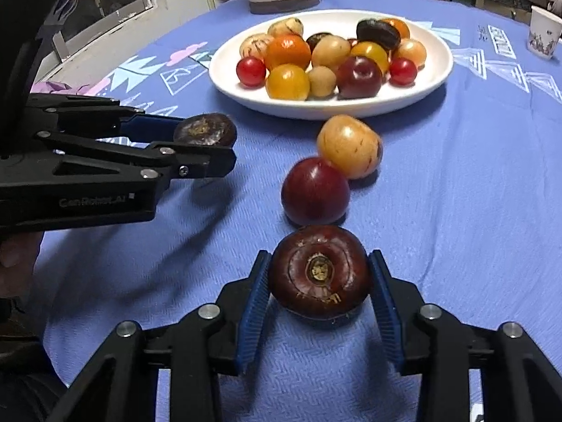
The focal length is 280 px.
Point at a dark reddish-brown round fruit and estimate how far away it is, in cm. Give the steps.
Position in the image: (318, 268)
Edge pixels: (317, 226), (321, 319)
Size in pixels = sqrt((321 - 317)**2 + (319 - 226)**2) = 93 px
Actual size ~ 3.9 cm
Depth = focal length * actual size / size in pixels = 280 * 3.9 / 93 = 11.7 cm
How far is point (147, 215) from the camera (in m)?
0.094
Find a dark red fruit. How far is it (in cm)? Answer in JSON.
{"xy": [359, 77], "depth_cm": 21.3}
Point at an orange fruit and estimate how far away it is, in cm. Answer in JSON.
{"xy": [288, 48], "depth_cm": 24.2}
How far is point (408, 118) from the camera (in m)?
0.233
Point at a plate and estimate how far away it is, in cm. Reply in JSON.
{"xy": [390, 98], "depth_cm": 19.1}
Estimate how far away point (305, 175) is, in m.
0.151
